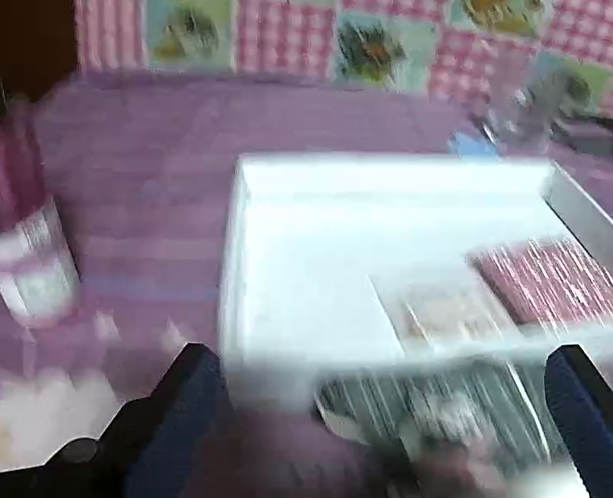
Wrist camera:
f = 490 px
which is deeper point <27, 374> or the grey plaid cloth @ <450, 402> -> Point <27, 374>
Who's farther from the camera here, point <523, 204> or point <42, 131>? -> Point <42, 131>
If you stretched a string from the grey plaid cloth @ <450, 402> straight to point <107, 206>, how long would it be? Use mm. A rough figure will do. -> About 318 millimeters
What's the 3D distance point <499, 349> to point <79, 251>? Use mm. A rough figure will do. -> About 295 millimeters
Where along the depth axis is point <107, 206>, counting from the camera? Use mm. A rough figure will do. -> About 392 millimeters
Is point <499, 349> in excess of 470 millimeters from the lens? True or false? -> False
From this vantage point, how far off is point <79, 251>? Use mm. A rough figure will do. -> About 345 millimeters
